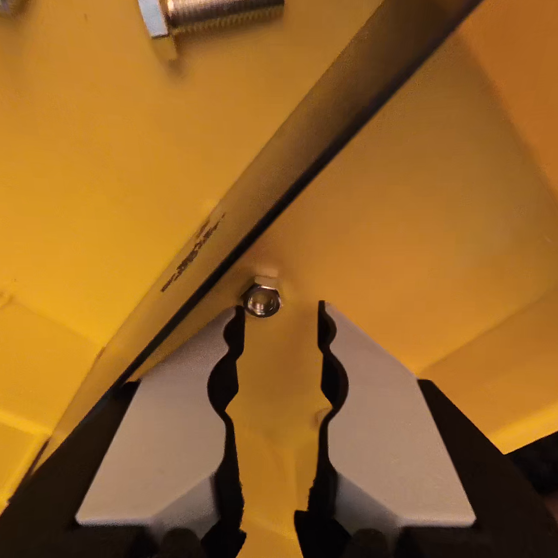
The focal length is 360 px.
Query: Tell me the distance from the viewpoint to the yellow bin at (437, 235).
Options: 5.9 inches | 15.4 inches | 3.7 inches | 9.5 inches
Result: 5.9 inches
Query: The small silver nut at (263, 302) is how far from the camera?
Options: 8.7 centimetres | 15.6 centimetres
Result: 15.6 centimetres
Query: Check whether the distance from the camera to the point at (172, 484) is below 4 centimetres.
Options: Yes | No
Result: No
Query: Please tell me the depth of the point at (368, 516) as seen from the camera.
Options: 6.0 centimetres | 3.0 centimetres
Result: 6.0 centimetres
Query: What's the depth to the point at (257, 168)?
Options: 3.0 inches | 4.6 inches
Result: 4.6 inches
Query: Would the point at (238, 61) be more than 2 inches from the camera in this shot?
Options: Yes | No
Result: Yes
